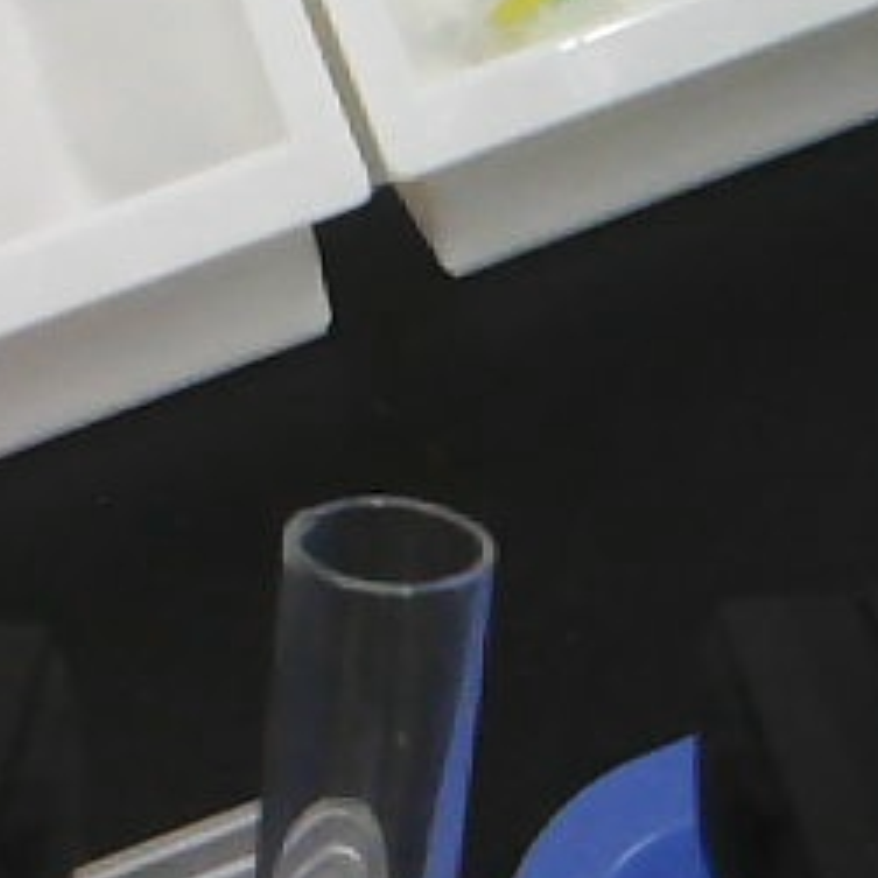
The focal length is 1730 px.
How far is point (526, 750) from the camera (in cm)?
31.7
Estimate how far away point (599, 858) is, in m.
0.266
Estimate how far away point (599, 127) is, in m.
0.387
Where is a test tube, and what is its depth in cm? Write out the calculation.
Location: (383, 575)
Endpoints: (262, 788), (464, 808)
Apparent size = sqrt((464 - 262)^2 + (808 - 788)^2) = 203 px
Real size: about 1.8 cm
Depth = focal length * real size / apparent size = 1730 * 1.8 / 203 = 15.3 cm
